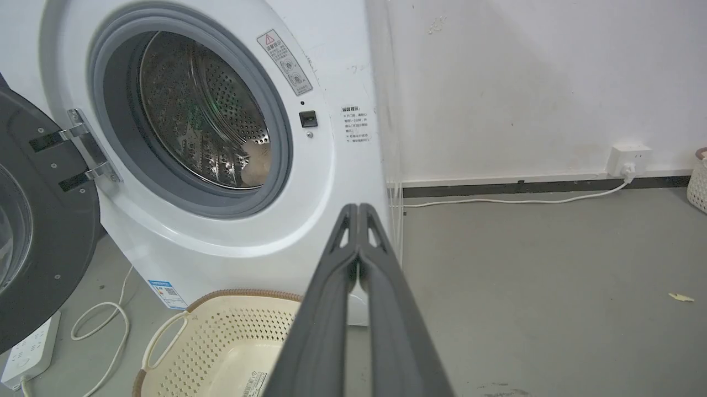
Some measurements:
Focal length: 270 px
what is distance of the point at (217, 162) to the camera
Measure in millimetres. Tell me briefly.
=> 623 mm from the camera.
what is distance of the point at (579, 39) to the camera
Measure in millimetres. Tell me briefly.
=> 660 mm from the camera.
what is distance of the point at (118, 291) to the camera
Measure in millimetres. Tell me briefly.
=> 846 mm from the camera.
what is distance of the point at (144, 312) to the camera
Measure in millimetres. Tell me briefly.
=> 754 mm from the camera.
